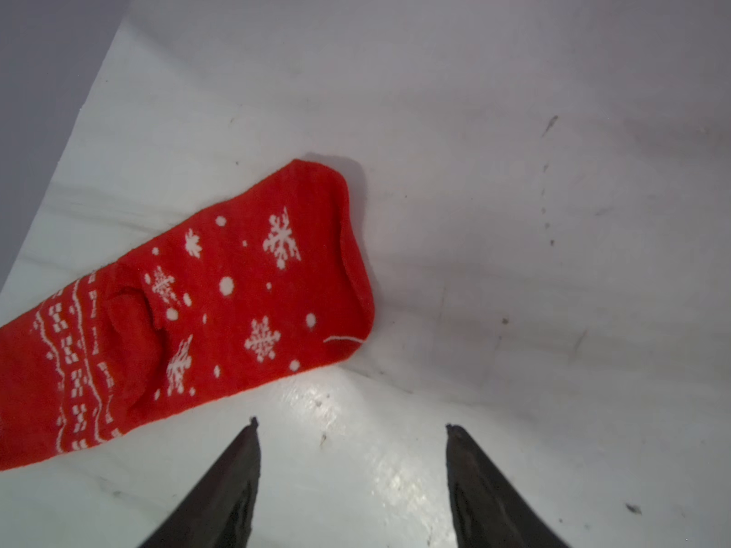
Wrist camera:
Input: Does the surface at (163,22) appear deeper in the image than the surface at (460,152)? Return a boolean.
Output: True
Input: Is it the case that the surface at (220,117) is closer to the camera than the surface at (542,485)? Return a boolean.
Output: False
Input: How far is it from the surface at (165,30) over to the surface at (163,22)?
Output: 4 mm.
